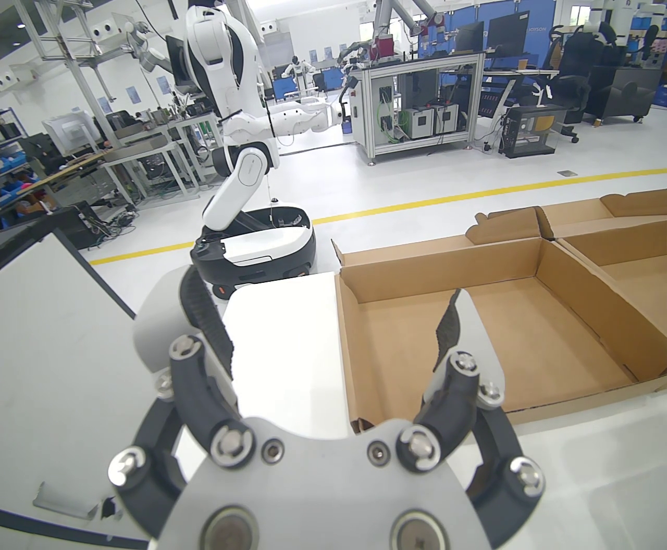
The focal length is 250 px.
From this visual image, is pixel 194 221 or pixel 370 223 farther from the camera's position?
pixel 194 221

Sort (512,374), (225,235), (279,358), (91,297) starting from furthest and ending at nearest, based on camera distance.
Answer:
1. (225,235)
2. (91,297)
3. (279,358)
4. (512,374)

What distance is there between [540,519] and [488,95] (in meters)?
3.619

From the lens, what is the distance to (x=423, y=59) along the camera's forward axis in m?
2.430

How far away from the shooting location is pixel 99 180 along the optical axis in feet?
11.205

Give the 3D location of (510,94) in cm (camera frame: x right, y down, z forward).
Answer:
(212.6, -209.9, 266.0)

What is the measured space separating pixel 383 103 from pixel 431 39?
108.6cm

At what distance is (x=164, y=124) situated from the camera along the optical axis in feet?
10.632

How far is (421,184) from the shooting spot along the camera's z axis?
2343 millimetres

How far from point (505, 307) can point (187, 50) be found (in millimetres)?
1255

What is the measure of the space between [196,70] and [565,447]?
136.5 cm

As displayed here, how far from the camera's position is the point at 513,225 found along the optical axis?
16.30 inches

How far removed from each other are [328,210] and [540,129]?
2334 mm

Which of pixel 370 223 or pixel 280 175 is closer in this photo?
pixel 370 223

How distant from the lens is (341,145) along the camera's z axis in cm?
384.8

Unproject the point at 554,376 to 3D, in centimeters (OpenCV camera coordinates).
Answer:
(25.9, 11.2, 26.5)

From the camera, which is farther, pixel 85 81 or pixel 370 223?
pixel 85 81

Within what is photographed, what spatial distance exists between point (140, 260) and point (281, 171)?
202.3cm

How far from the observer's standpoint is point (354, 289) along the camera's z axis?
0.401 m

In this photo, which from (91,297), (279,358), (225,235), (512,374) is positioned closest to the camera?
(512,374)

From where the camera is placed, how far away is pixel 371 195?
7.779ft

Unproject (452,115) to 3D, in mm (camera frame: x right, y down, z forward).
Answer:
(1440, -1831, 2723)

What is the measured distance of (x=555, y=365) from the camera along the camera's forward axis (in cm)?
27.4
